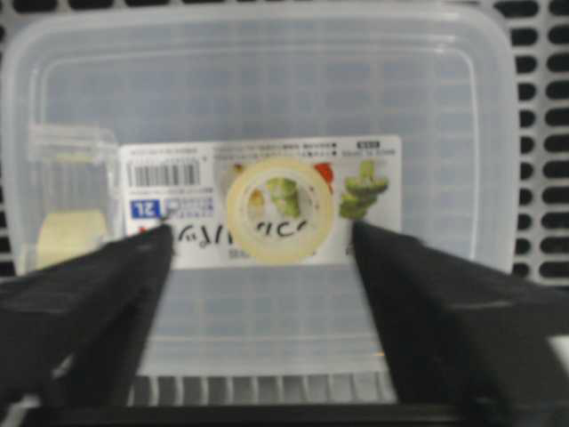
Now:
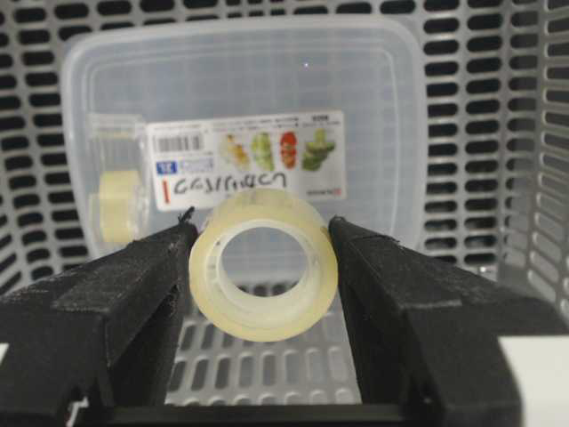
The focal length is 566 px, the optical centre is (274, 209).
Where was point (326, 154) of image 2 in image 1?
[375, 196]
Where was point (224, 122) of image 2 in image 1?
[231, 146]
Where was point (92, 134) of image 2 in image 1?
[33, 155]
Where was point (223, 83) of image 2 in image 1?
[231, 91]
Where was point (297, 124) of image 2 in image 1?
[335, 152]
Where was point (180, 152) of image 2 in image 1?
[165, 187]
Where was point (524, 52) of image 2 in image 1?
out of view
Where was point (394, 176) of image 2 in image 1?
[469, 230]
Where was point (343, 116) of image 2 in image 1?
[401, 142]
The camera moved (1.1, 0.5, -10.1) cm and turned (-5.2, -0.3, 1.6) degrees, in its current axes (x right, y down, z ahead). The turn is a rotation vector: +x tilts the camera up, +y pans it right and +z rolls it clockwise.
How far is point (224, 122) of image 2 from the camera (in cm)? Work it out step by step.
In image 1: (231, 146)
Lens distortion: small
With the camera's turn undone = (231, 146) rotated by (5.2, 0.3, -1.6) degrees = (231, 95)
Shift in y = 95 - 122 = -27 px
Pixels from centre = 95 - 209 = -114 px
Depth = (focal length · move down - pixels from centre · move ahead) / shift = (566 · 0.5 - (-114) · (-10.1)) / (-27) = (283 - 1151.4) / (-27) = -868.4 / (-27) = 32.2 cm
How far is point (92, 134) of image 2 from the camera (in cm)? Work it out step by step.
In image 1: (33, 155)
Lens distortion: small
With the camera's turn undone = (33, 155) rotated by (5.2, 0.3, -1.6) degrees = (31, 110)
Shift in x = 31 - 92 = -61 px
Pixels from centre = 31 - 274 = -243 px
Depth = (focal length · move right - pixels from centre · move ahead) / shift = (566 · 1.1 - (-243) · (-10.1)) / (-61) = (622.6 - 2454.3) / (-61) = -1831.7 / (-61) = 30.0 cm
